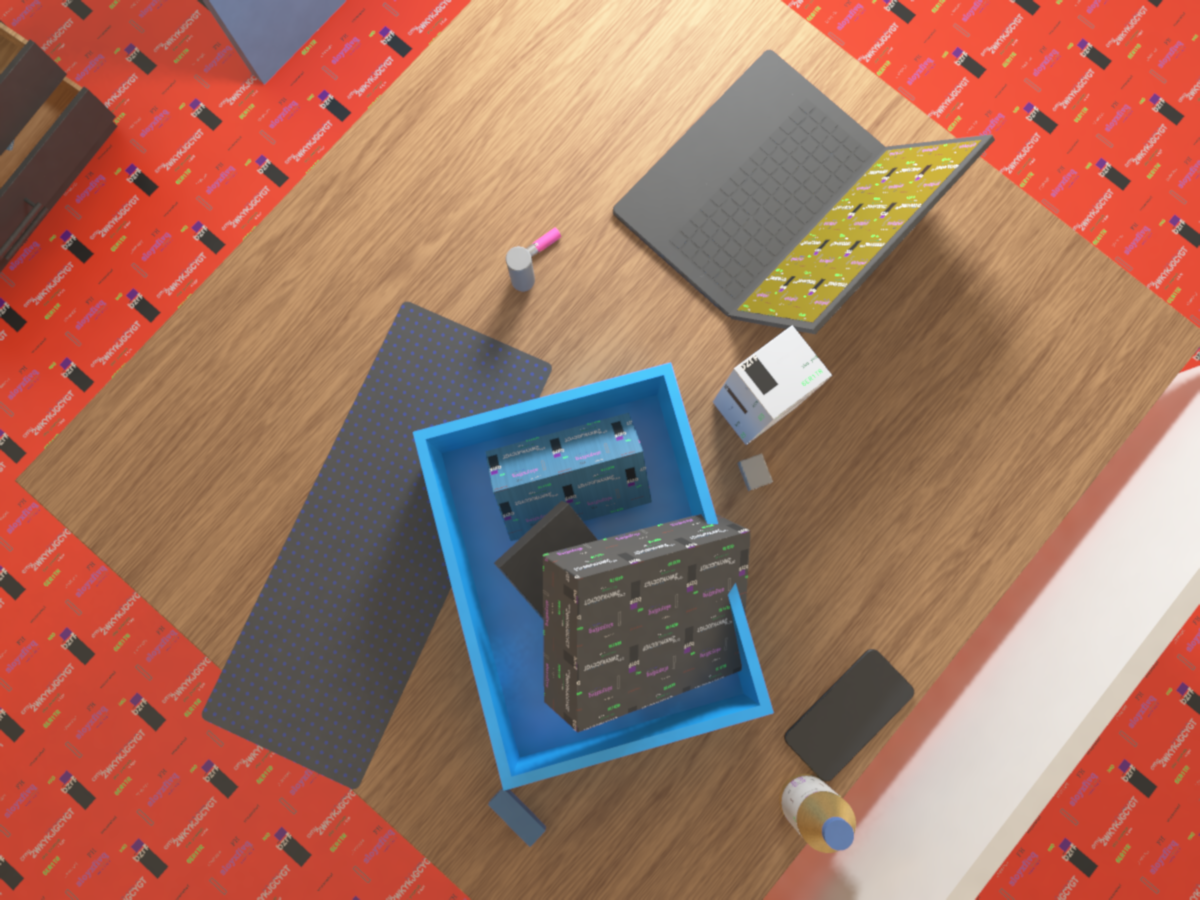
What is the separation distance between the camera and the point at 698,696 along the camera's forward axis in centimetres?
116.4

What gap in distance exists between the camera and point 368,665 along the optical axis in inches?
46.04

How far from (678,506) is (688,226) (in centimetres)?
35.5

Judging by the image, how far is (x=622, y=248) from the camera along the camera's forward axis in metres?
1.244

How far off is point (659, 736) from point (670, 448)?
13.75 inches

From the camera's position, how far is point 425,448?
1.085 m

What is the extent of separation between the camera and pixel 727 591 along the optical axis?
3.488 feet

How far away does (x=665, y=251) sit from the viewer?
4.041 ft

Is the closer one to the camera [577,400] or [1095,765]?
[577,400]

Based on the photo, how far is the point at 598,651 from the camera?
98.0 centimetres

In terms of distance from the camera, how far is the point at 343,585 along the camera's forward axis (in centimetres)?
118.2

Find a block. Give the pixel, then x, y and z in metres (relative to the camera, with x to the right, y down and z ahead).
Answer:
(517, 816), at (-0.095, 0.424, 1.126)

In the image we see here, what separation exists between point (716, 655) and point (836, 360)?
0.407 meters

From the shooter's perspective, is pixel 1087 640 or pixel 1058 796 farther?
pixel 1058 796

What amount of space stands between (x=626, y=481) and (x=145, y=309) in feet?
4.673

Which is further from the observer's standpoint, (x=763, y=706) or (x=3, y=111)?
(x=3, y=111)

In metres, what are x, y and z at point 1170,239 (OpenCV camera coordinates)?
(1.238, -0.457, 2.115)

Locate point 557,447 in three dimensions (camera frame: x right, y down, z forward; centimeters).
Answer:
(-4.9, -0.3, 111.7)

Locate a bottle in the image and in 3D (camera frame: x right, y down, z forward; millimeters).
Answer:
[818,813], at (229, 381, 1021)
